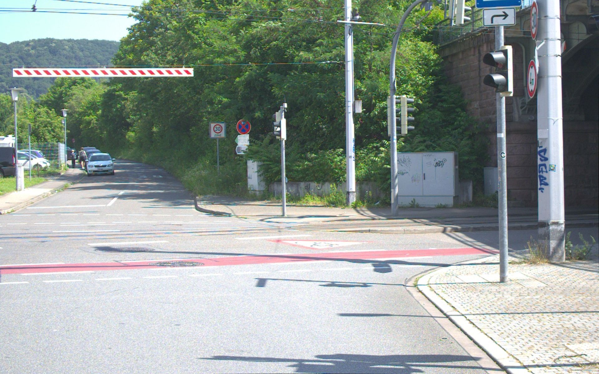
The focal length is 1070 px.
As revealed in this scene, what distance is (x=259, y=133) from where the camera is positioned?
41.7 metres

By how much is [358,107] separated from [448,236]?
12470mm

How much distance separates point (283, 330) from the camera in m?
10.2

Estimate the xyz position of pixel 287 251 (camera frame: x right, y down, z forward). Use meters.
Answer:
(-0.17, 1.20, 18.75)

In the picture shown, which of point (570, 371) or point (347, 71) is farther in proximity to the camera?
point (347, 71)

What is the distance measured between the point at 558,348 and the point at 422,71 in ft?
97.5

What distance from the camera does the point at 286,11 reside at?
136 feet

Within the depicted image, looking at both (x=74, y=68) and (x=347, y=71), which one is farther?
(x=347, y=71)

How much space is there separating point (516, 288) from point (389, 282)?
2.02 metres

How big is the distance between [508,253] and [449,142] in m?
17.5

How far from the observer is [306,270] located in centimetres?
1600

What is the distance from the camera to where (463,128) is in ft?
125

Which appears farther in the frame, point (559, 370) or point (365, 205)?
point (365, 205)

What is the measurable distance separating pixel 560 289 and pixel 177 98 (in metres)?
50.2

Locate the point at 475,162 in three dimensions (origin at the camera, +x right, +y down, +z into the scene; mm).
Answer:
(5950, -686, 35668)

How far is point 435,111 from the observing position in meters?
36.8

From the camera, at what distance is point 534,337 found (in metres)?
9.65

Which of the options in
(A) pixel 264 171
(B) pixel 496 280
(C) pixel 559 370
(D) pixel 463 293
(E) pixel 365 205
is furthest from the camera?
(A) pixel 264 171

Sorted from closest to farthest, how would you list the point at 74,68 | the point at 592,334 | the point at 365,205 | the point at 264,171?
the point at 592,334 < the point at 74,68 < the point at 365,205 < the point at 264,171

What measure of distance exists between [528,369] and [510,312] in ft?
9.94

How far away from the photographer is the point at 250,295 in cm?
1298

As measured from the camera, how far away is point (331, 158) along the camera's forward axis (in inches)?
1433

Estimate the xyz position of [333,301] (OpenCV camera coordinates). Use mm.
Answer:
(421, 1387, 12600)
